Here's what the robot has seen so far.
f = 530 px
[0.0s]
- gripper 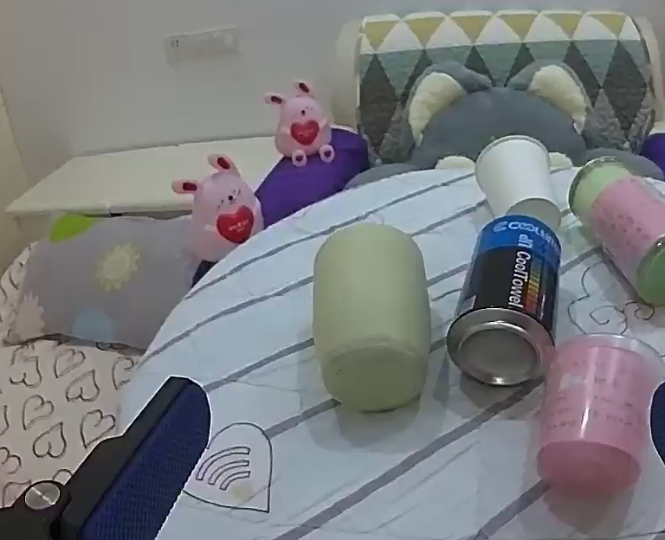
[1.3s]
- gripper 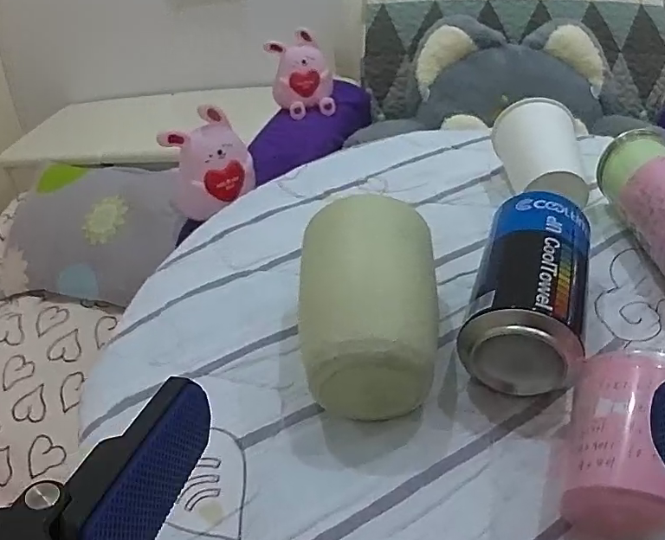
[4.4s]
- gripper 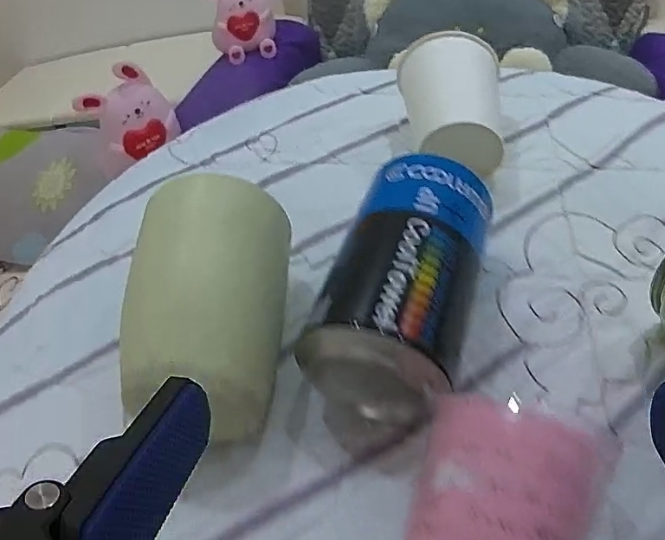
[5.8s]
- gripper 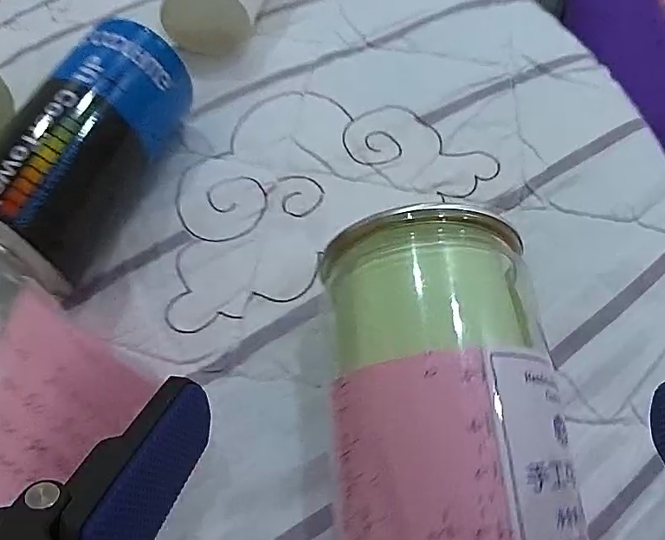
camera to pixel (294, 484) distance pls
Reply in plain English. Along the camera's viewing axis, pixel (294, 484) is 169 millimetres out.
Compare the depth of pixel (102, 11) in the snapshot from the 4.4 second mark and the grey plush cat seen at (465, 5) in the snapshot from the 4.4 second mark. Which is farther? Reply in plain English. Checking pixel (102, 11) in the snapshot from the 4.4 second mark against the grey plush cat seen at (465, 5) in the snapshot from the 4.4 second mark, the farther from the camera turns out to be pixel (102, 11) in the snapshot from the 4.4 second mark.
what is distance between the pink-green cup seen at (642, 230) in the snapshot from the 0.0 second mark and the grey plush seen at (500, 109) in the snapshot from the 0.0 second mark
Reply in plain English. The real-world distance between the pink-green cup seen at (642, 230) in the snapshot from the 0.0 second mark and the grey plush seen at (500, 109) in the snapshot from the 0.0 second mark is approximately 692 millimetres.
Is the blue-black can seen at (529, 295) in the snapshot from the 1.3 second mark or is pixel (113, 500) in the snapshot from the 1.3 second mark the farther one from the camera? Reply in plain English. Of the blue-black can seen at (529, 295) in the snapshot from the 1.3 second mark and pixel (113, 500) in the snapshot from the 1.3 second mark, the camera is farther from the blue-black can seen at (529, 295) in the snapshot from the 1.3 second mark.
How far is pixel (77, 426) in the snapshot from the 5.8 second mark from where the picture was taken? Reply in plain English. From where the picture was taken, pixel (77, 426) in the snapshot from the 5.8 second mark is about 136 millimetres away.
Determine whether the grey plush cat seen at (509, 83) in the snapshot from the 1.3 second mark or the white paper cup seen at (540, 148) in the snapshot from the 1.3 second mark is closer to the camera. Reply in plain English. When the grey plush cat seen at (509, 83) in the snapshot from the 1.3 second mark and the white paper cup seen at (540, 148) in the snapshot from the 1.3 second mark are compared by distance to the camera, the closer is the white paper cup.
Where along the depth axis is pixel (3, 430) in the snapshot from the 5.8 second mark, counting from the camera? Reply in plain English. Pixel (3, 430) in the snapshot from the 5.8 second mark appears at a camera distance of 128 millimetres.
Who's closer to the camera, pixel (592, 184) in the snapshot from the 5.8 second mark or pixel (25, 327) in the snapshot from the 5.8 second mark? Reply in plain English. Between pixel (592, 184) in the snapshot from the 5.8 second mark and pixel (25, 327) in the snapshot from the 5.8 second mark, the one more in the foreground is pixel (25, 327) in the snapshot from the 5.8 second mark.
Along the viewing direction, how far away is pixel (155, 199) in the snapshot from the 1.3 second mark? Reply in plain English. Pixel (155, 199) in the snapshot from the 1.3 second mark has a depth from the camera of 1044 millimetres.
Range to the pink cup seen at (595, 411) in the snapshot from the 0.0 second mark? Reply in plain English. The pink cup seen at (595, 411) in the snapshot from the 0.0 second mark sits 217 millimetres from the camera.
